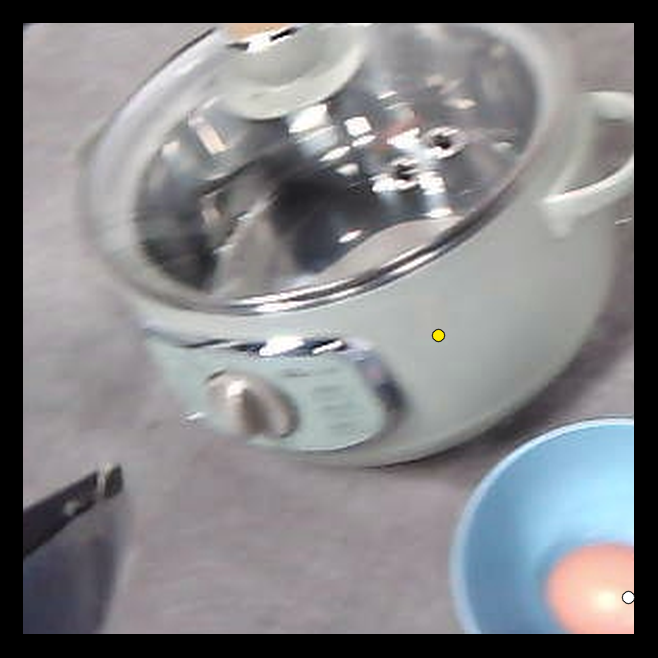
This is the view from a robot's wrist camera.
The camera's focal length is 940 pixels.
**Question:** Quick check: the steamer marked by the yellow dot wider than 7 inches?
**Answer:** yes

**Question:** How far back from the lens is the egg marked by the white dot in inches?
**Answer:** 13.9

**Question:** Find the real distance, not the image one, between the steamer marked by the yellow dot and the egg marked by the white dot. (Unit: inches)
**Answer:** 4.9

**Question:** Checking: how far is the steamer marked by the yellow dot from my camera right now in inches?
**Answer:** 15.2

